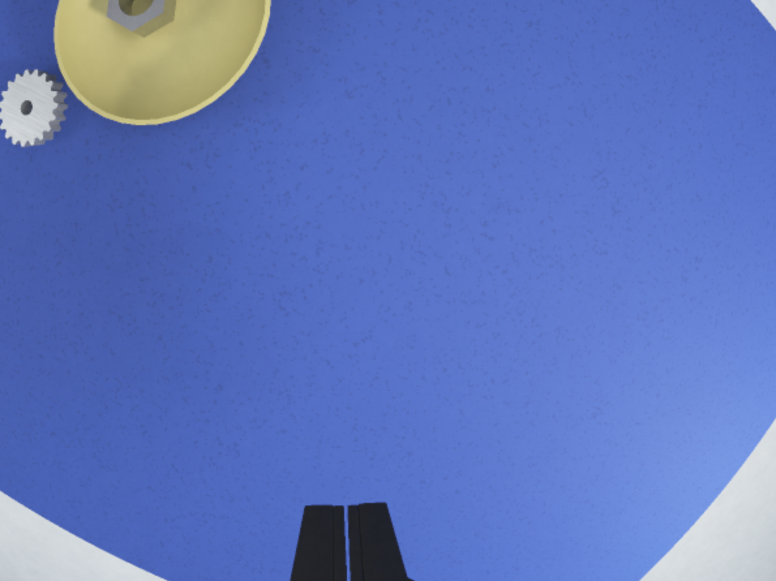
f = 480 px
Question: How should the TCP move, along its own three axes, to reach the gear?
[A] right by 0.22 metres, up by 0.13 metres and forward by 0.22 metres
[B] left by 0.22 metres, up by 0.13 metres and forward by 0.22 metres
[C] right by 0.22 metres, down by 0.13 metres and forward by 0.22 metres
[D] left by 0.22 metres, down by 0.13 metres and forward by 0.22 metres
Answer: B

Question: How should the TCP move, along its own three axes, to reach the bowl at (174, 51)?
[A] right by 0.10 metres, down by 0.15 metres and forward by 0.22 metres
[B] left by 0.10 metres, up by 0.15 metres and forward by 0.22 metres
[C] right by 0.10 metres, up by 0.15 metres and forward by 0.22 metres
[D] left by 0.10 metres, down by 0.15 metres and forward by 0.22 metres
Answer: B

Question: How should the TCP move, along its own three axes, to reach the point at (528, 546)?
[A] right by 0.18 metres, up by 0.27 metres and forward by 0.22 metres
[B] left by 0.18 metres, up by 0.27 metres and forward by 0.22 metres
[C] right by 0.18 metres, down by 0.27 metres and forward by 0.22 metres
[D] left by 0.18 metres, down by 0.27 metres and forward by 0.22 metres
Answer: C

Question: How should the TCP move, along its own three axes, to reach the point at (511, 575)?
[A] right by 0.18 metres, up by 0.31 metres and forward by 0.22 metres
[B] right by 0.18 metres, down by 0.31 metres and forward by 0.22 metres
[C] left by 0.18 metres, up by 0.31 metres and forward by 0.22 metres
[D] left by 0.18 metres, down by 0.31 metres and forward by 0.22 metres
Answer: B

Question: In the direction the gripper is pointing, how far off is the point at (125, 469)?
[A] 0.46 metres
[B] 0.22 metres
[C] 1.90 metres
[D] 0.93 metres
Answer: B

